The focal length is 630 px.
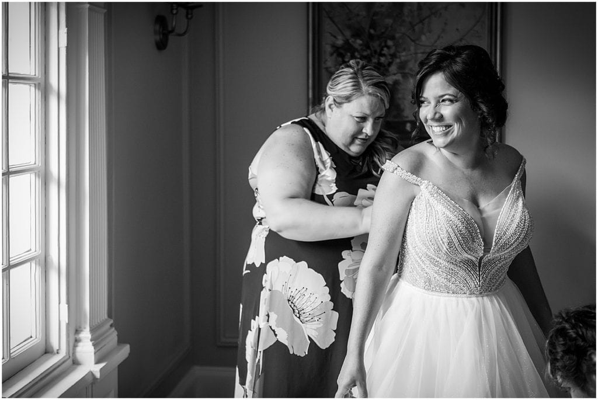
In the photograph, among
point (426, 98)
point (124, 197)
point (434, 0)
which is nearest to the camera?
point (426, 98)

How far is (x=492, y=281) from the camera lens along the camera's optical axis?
161 cm

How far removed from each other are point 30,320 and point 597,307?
1593 mm

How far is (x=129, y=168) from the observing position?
2.50 meters

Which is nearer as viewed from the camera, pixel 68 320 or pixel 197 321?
pixel 68 320

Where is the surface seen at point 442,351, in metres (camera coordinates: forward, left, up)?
(1.55, -0.35, -0.37)

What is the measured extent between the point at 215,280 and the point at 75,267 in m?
1.40

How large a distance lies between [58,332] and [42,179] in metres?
0.49

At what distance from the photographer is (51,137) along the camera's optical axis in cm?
197

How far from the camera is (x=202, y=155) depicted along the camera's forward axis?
3338mm

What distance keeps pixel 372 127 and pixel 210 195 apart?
1.64 m

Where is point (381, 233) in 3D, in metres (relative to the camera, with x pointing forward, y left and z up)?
(1.53, -0.20, -0.08)

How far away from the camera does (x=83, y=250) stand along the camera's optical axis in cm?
209

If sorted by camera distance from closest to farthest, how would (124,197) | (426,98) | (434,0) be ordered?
(426,98) → (124,197) → (434,0)

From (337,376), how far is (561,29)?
215 cm

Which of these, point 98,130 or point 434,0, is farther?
point 434,0

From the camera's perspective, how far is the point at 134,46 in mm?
2529

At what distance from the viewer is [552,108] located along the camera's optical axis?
10.3 feet

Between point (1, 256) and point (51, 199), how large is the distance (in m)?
0.34

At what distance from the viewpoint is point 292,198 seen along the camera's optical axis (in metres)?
1.85

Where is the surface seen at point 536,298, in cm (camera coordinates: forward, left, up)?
(173, -65, -27)

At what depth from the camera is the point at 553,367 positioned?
53.8 inches

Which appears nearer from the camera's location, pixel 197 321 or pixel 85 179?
pixel 85 179
